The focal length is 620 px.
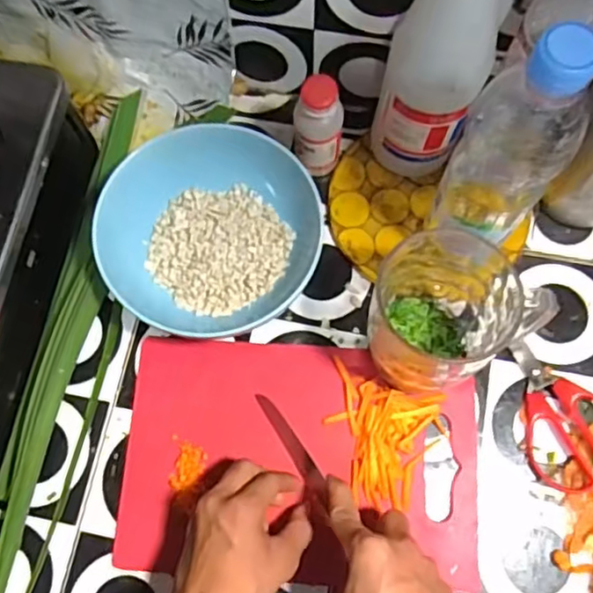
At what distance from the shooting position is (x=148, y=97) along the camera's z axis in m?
0.581

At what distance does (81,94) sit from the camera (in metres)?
0.585

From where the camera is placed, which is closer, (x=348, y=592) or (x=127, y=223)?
(x=348, y=592)

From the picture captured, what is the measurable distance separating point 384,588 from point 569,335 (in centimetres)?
27.0

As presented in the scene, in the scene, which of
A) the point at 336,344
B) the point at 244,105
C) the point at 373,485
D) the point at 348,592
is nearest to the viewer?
the point at 348,592

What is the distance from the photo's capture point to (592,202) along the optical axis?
510mm

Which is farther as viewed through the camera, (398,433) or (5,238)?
(398,433)

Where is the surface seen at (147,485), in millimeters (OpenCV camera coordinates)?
(-117, 148, 478)

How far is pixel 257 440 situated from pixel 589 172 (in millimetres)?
333

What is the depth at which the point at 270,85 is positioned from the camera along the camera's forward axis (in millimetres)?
574

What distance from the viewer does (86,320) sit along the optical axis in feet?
1.644

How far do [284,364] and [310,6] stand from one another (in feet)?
0.920

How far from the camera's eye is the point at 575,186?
50.0cm

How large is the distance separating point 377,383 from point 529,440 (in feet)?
0.413

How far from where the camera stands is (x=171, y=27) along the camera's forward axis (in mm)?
524

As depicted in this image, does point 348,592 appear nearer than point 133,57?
Yes

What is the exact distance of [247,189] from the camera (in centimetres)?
53.1

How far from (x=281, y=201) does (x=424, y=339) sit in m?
0.163

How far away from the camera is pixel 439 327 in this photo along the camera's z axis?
494 millimetres

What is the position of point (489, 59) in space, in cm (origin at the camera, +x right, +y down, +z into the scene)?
(13.2, -16.2, 42.5)

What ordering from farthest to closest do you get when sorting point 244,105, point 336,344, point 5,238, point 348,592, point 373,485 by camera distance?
point 244,105 > point 336,344 > point 373,485 > point 5,238 > point 348,592

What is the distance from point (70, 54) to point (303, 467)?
0.426 meters

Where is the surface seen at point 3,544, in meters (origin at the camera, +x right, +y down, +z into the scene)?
(-0.221, 0.187, 0.458)
